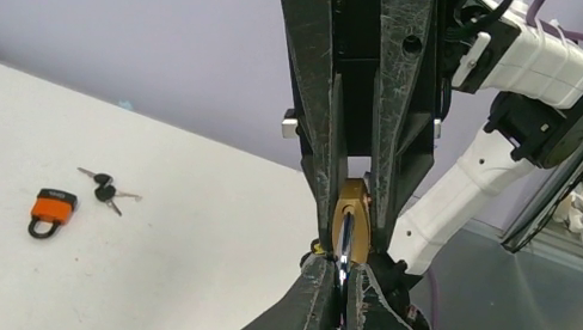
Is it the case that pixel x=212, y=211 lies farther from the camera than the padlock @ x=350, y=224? Yes
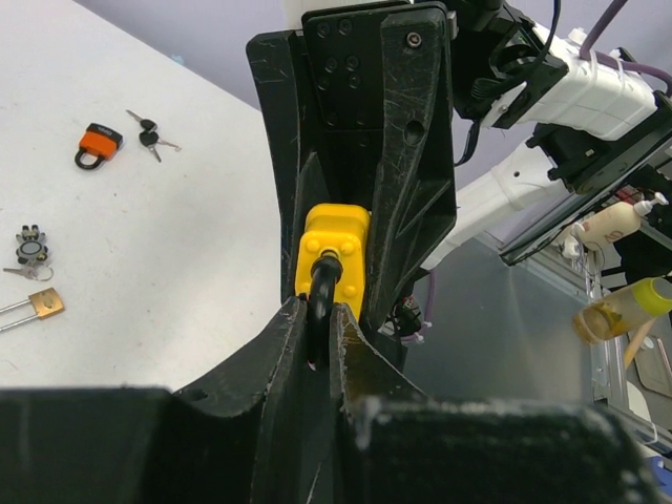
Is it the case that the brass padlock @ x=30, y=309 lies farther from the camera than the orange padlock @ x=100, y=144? No
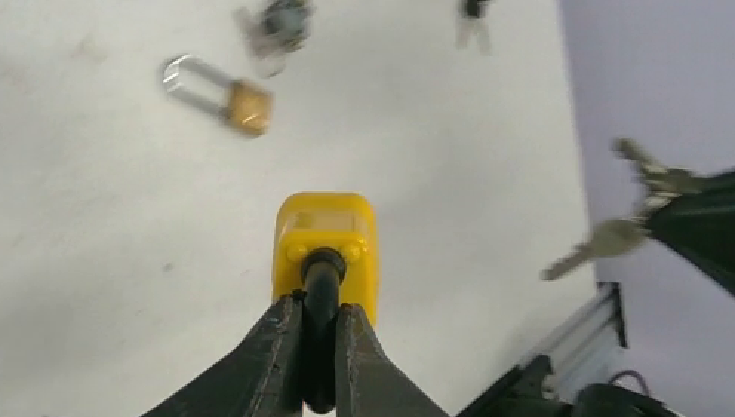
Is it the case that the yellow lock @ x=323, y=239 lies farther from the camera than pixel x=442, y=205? No
